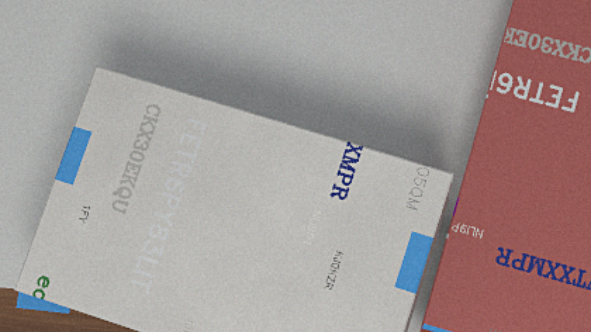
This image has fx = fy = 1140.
Query: How far is the box at 238,237 from where the picture was taken, in centimetres?
Result: Looks like 46.3 centimeters.
Query: Say the depth of the point at 211,270. In centimetres, please.
Result: Maybe 46.1 centimeters.
Query: Which of the point at 183,76 and the point at 331,148 is the camera farther from?
Result: It's the point at 183,76.
Query: Give me the depth of the point at 410,218. In centimetres, please.
Result: 45.8 centimeters.
Query: I want to know how far the point at 556,114 is from the camera. In centimetres, please.
Result: Close to 49.2 centimeters.
Query: What distance separates the point at 587,218 from the camera, in centimetres?
Result: 48.2 centimeters or so.
Query: How far away from the viewer does the point at 215,155 sit, in centimetres?
Result: 47.1 centimeters, roughly.
Query: What distance is there between the point at 215,155 and the box at 238,237, in centimetres?
Result: Estimated: 3.5 centimeters.
